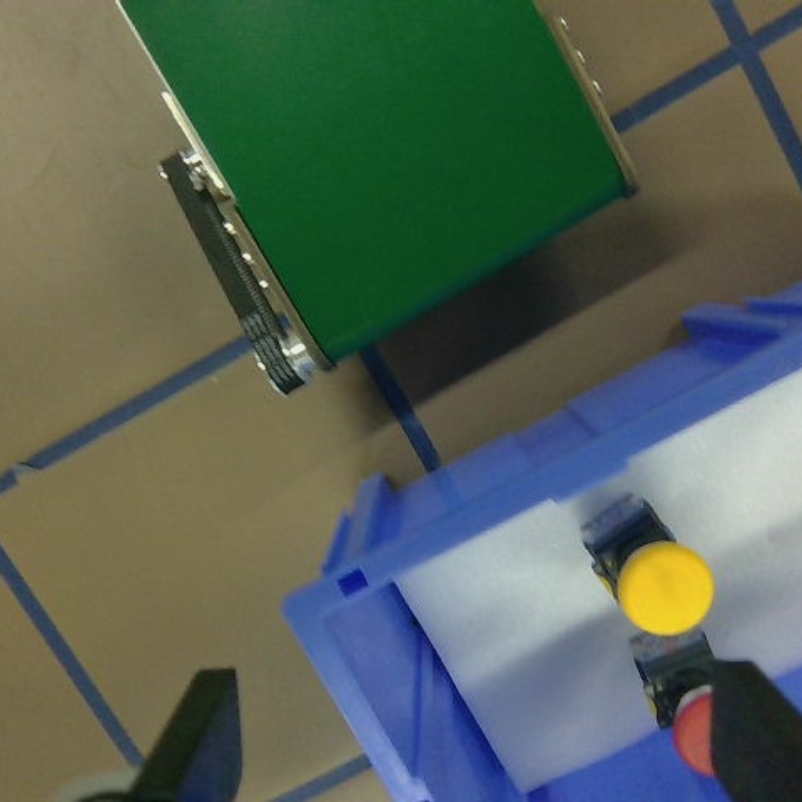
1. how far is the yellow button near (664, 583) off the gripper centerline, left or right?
The left/right gap between the gripper fingers and the yellow button near (664, 583) measures 0.088 meters to the right.
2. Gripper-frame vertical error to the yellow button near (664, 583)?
The up/down move of the end effector in its own frame that lines it up with the yellow button near (664, 583) is 0.032 meters down.
